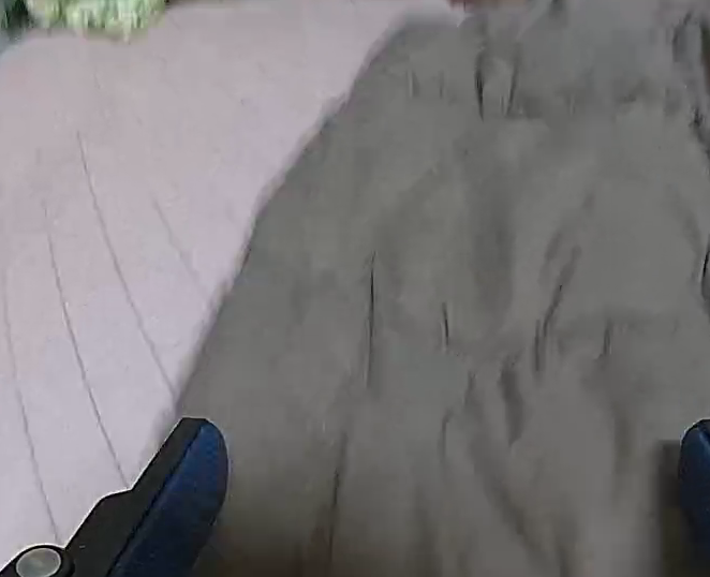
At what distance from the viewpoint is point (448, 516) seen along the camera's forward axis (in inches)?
4.99

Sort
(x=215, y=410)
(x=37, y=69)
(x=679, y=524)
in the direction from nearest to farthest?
(x=679, y=524) → (x=215, y=410) → (x=37, y=69)

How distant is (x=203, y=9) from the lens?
2.013 ft

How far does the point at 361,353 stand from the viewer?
160 mm

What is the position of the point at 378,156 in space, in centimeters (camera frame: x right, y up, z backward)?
(0.7, 4.3, -21.2)

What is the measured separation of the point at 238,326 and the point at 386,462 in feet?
0.189

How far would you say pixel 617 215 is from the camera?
0.168 meters

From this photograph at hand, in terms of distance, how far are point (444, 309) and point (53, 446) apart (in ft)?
0.608

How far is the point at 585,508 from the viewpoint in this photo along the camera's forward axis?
12.1cm

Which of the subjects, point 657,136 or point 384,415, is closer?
point 384,415

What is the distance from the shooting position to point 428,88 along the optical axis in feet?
0.771

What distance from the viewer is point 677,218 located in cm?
16.2

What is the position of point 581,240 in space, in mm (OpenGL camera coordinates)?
(59, 12, -165)

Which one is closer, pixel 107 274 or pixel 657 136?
pixel 657 136

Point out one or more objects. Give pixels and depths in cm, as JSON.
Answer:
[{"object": "grey quilted jacket", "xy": [671, 281], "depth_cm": 15.0}]

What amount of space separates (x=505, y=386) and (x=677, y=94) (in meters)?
0.122

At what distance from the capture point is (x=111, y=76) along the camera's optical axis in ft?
1.779

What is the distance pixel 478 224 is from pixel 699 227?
0.200 feet
